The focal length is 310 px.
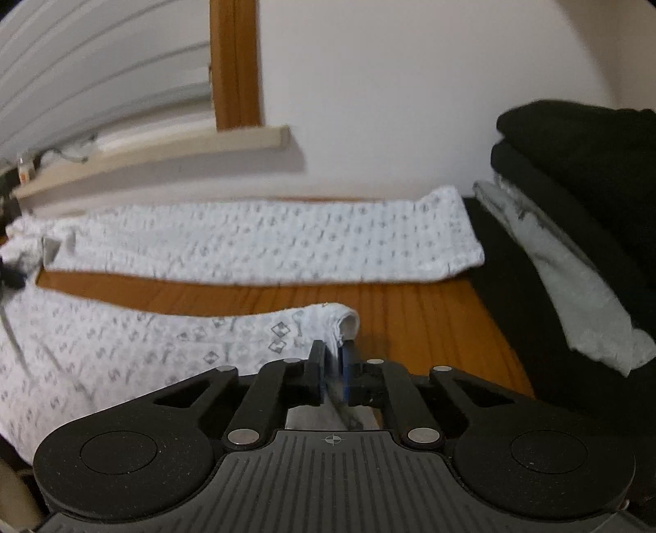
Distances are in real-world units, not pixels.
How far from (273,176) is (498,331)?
0.374 m

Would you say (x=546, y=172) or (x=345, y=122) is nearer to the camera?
(x=546, y=172)

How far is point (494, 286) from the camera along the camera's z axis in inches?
9.34

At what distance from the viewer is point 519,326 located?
197 mm

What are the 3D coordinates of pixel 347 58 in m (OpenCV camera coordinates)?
(0.013, -0.291, 0.335)

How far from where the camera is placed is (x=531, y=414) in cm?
5.5

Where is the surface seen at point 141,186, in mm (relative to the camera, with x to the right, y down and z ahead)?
(-361, -163, 462)

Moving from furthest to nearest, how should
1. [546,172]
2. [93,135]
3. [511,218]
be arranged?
[93,135] > [511,218] > [546,172]

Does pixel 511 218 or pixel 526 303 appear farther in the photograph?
pixel 511 218

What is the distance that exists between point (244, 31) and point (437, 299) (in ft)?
1.380

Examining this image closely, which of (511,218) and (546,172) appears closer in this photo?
(546,172)

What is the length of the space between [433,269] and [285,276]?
0.437 ft

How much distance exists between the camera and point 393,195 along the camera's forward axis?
17.32 inches

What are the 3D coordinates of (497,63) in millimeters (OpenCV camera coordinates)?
(226, -299, 310)

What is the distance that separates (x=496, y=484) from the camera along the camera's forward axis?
3.8 centimetres

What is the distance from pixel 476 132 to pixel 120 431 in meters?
0.473

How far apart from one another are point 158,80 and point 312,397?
62.0cm

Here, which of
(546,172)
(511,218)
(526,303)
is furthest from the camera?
(511,218)

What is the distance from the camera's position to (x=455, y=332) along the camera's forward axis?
21.3 centimetres

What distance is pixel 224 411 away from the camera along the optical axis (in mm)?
69

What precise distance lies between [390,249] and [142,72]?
0.581m

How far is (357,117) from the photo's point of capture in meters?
0.383

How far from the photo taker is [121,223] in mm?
384
